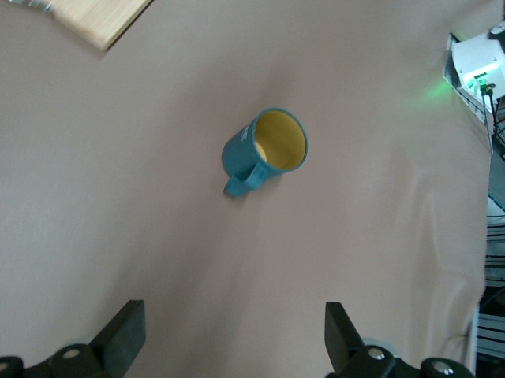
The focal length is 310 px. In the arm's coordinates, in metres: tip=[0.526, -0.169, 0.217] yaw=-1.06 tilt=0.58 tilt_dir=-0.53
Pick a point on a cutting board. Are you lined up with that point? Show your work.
Cutting board: at (99, 20)
Where the gripper would land: (152, 278)
Error right in the image: about -0.080 m
Error up in the image: about 0.309 m
Image right, in the arm's axes = (cos(yaw), sin(yaw)) = (cos(-1.06), sin(-1.06)) = (0.489, -0.872)
Image up, in the arm's axes = (-sin(yaw), cos(yaw)) = (0.872, 0.489)
Move = error right * image right + error up * image up = -0.080 * (0.489, -0.872) + 0.309 * (0.872, 0.489) = (0.230, 0.221) m
New position = tip + move = (0.526, -0.169) + (0.230, 0.221) = (0.756, 0.052) m
Length of the move = sqrt(0.230^2 + 0.221^2) = 0.319 m
Lined up (within 0.02 m)? 0.319 >= 0.02, so no
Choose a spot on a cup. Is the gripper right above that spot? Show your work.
Cup: at (269, 149)
Where the gripper would land: (152, 278)
Error right in the image: about 0.149 m
Error up in the image: about 0.173 m
Image right, in the arm's axes = (cos(yaw), sin(yaw)) = (cos(-1.06), sin(-1.06)) = (0.489, -0.872)
Image up, in the arm's axes = (-sin(yaw), cos(yaw)) = (0.872, 0.489)
Move = error right * image right + error up * image up = 0.149 * (0.489, -0.872) + 0.173 * (0.872, 0.489) = (0.224, -0.045) m
New position = tip + move = (0.526, -0.169) + (0.224, -0.045) = (0.750, -0.214) m
Length of the move = sqrt(0.224^2 + (-0.045)^2) = 0.228 m
Lined up (within 0.02 m)? 0.228 >= 0.02, so no
